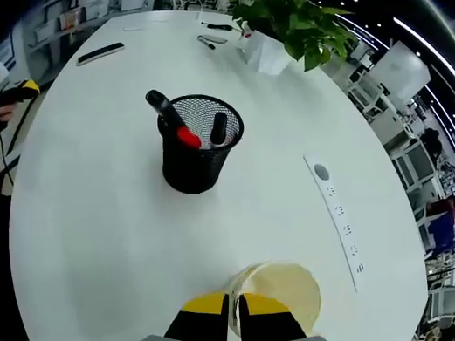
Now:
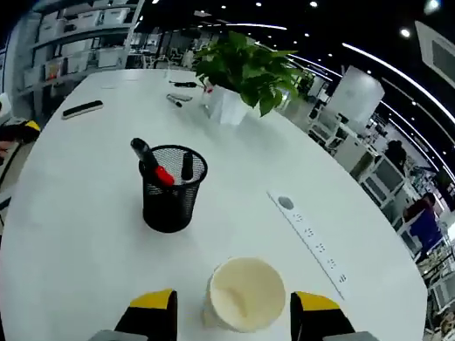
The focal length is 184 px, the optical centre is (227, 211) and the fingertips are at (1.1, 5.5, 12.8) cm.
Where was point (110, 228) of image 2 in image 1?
[126, 188]
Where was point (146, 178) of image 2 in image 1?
[166, 138]
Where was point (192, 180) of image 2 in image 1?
[223, 144]
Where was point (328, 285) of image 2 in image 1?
[346, 274]
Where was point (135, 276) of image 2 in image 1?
[154, 243]
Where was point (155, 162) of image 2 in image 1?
[177, 119]
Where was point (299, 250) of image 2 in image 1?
[326, 230]
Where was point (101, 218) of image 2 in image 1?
[116, 176]
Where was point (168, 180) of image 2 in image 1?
[193, 143]
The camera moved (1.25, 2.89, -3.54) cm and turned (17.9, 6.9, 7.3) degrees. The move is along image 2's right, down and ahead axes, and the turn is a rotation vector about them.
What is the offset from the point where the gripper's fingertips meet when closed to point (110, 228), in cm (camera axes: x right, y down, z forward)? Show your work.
In image 1: (126, 188)
Lens distortion: too large to triangulate
Depth ≈ 23.1 cm
Right of the camera ≈ -17.2 cm
Down from the camera ≈ 2.5 cm
Offset = (right, down, depth) - fingertips = (-17.2, 2.5, 23.1) - (1.1, 5.5, 12.8) = (-18.3, -3.0, 10.3) cm
Would closing now pinch that exact spot? no
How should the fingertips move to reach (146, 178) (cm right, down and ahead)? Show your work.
In image 1: (166, 138)
Lens distortion: large, but it has little effect on this depth
Without the rotation = (166, 138) rotated by (-17.9, -6.9, -7.3) degrees = (140, 206)
Shift in y = 206 - 178 = 28 px
Pixels from centre = 206 - 211 = -5 px
Depth = (focal length × move down - pixels from centre × move ahead) / shift = (184 × 2.89 - (-5) × (-3.54)) / 28 = (531.76 - 17.7) / 28 = 514.06 / 28 = 18.4 cm
Right of the camera ≈ -8.8 cm
Down from the camera ≈ -3.6 cm
Offset = (right, down, depth) - fingertips = (-8.8, -3.6, 18.4) - (1.1, 5.5, 12.8) = (-9.9, -9.1, 5.6) cm
Would closing now pinch that exact spot? no
